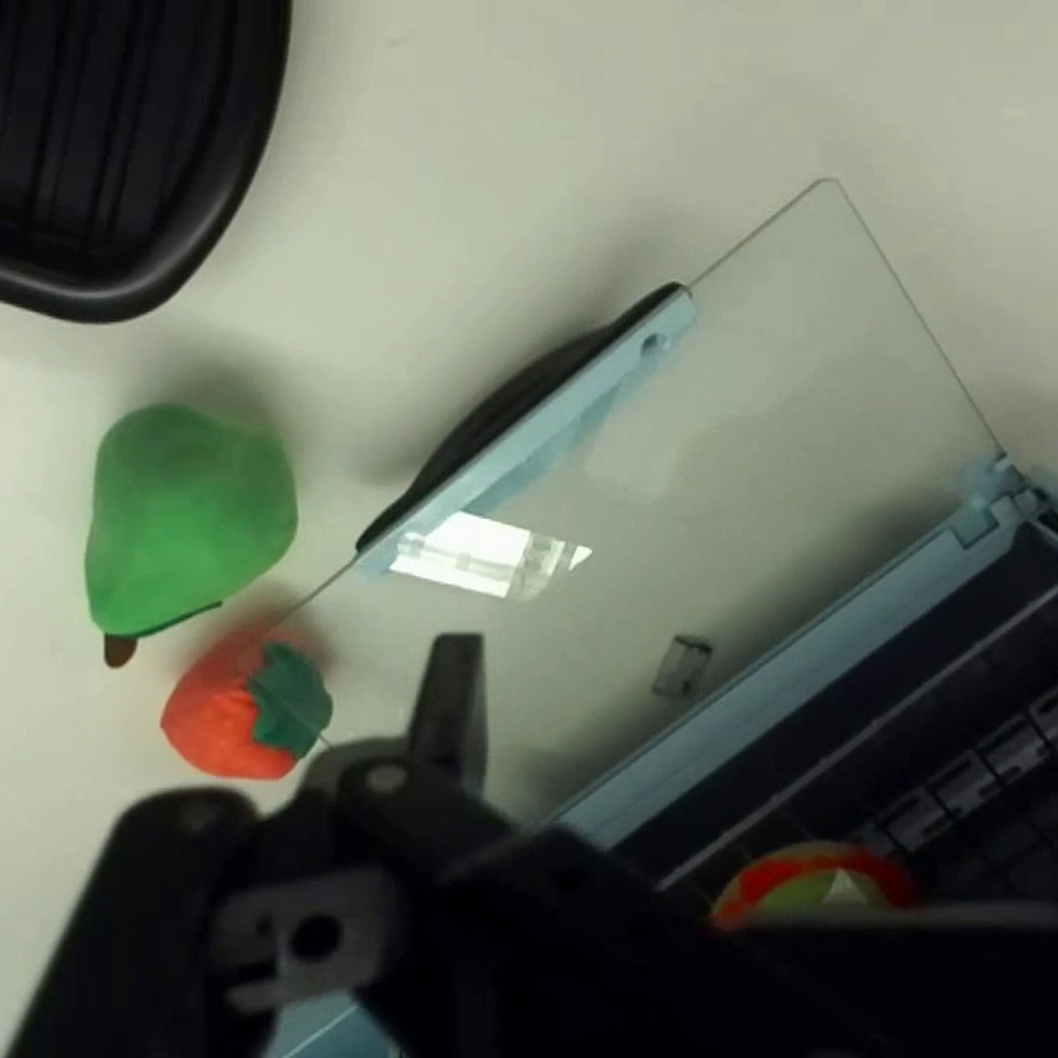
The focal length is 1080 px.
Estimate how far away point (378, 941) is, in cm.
11.7
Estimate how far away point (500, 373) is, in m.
0.379
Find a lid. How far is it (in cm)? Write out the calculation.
Pixel: (736, 460)
Opposite edges: (370, 737), (920, 321)
Apparent size = √((920 - 370)² + (737 - 321)²) = 690 px
Physical size ≈ 26.5 cm
Depth = focal length × physical size / apparent size = 1080 × 26.5 / 690 = 41.5 cm
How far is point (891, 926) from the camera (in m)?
0.096
